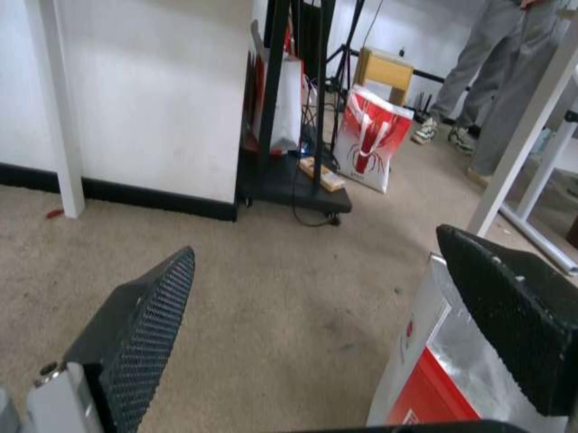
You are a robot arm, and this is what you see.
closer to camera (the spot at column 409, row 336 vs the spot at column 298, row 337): spot at column 409, row 336
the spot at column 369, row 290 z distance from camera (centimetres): 88
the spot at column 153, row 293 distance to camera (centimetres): 9
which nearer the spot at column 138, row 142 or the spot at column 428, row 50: spot at column 138, row 142
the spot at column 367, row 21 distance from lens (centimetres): 272
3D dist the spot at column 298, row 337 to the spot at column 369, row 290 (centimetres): 29
